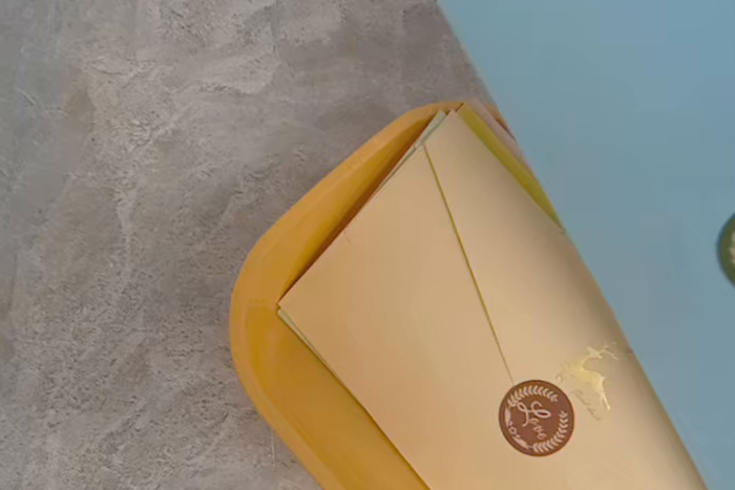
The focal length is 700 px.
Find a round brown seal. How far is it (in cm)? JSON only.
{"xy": [536, 414], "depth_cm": 28.7}
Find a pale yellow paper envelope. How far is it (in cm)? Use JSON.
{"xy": [444, 305], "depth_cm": 29.3}
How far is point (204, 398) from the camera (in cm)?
31.4
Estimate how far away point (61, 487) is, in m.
0.298
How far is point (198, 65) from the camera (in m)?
0.354
